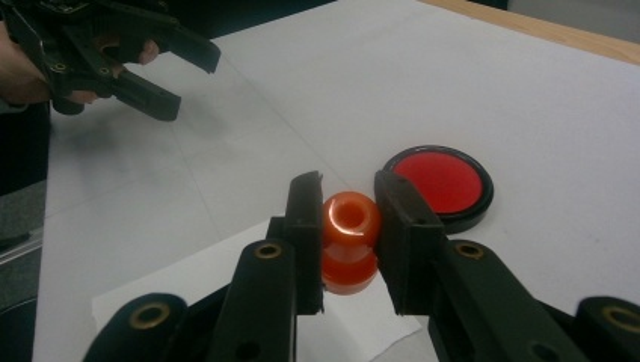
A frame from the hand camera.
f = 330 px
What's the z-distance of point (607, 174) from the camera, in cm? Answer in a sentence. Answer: The distance from the camera to point (607, 174) is 21.4 centimetres.
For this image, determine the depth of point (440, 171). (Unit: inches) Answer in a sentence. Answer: Point (440, 171) lies at roughly 8.5 inches from the camera.
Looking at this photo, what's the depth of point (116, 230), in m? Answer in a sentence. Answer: From where the picture was taken, point (116, 230) is about 0.226 metres away.
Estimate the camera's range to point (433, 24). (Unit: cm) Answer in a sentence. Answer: From the lens, point (433, 24) is about 41.5 centimetres away.
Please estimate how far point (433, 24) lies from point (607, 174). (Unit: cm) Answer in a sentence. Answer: Measured in 3D, the distance from point (433, 24) to point (607, 174) is 28.2 centimetres.
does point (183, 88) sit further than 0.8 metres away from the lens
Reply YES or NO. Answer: NO
